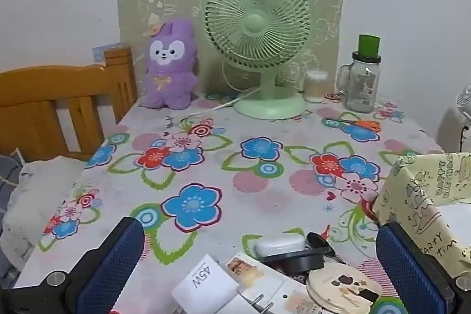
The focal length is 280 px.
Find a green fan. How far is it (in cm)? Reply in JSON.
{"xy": [256, 9], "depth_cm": 46.0}
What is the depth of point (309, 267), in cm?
25.3
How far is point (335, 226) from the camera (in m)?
0.336
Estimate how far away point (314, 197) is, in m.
0.385
